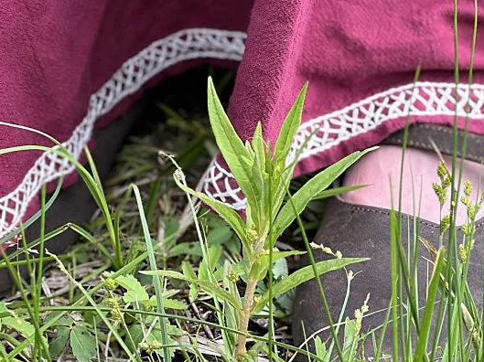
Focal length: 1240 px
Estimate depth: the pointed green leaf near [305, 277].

about 471 millimeters

